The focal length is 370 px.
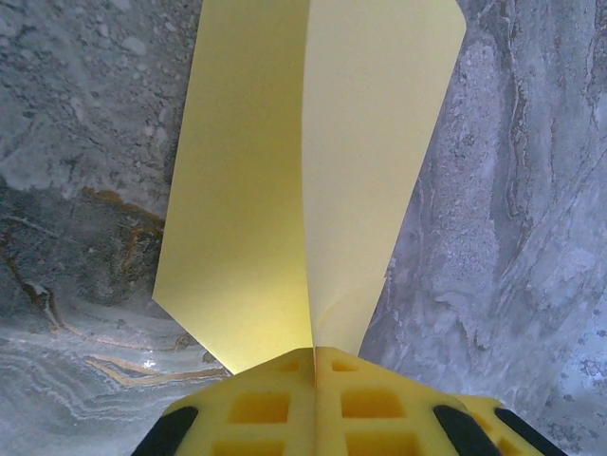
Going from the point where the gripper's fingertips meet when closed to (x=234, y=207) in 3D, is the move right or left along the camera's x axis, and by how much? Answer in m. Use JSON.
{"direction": "left", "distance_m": 0.021}

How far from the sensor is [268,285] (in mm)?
116

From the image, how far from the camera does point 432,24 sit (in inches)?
5.04

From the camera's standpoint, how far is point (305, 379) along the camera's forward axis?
0.238 ft

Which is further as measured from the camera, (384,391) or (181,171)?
(181,171)

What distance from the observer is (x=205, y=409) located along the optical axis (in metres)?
0.063

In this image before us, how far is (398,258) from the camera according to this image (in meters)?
0.166

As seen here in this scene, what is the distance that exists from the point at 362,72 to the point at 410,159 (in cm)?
4.4

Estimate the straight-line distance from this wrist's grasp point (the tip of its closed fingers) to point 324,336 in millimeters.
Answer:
58

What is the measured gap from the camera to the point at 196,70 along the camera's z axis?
85 mm

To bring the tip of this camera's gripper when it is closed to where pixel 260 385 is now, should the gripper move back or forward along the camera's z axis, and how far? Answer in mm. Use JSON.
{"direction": "back", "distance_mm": 22}

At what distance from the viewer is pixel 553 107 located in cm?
21.4

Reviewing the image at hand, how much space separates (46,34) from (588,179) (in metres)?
0.364

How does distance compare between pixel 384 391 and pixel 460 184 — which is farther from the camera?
pixel 460 184

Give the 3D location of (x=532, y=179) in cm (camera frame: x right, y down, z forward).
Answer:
(14.0, -3.1, 23.0)

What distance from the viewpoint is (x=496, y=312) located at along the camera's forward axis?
0.272 meters

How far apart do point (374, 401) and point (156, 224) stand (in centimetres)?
6.5

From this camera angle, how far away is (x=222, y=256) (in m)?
0.105

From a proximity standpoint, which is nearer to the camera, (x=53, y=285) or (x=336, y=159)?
(x=53, y=285)

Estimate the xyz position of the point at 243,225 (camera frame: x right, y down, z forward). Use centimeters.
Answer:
(-1.8, -0.1, 10.4)

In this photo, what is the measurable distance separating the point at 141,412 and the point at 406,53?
0.461 feet

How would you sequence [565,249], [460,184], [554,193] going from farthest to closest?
[565,249] > [554,193] > [460,184]

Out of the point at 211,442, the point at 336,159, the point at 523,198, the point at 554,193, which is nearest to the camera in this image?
the point at 211,442

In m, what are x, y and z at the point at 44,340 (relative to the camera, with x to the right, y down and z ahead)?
(-0.061, 0.026, 0.085)

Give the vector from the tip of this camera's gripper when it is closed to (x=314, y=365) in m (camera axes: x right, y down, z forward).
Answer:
(0.000, -0.006, -0.014)

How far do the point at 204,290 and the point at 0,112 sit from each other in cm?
6.1

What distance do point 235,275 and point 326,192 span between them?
3.9 centimetres
